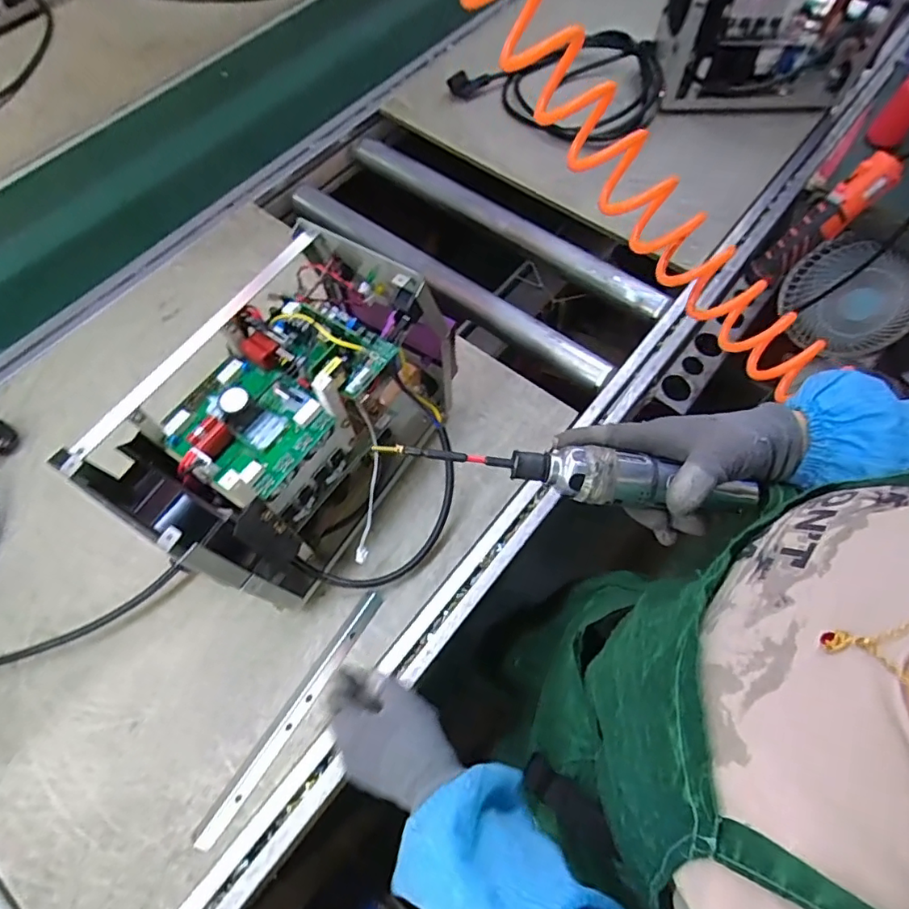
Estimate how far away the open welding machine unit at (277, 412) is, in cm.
50.9
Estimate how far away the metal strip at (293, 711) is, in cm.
50.6
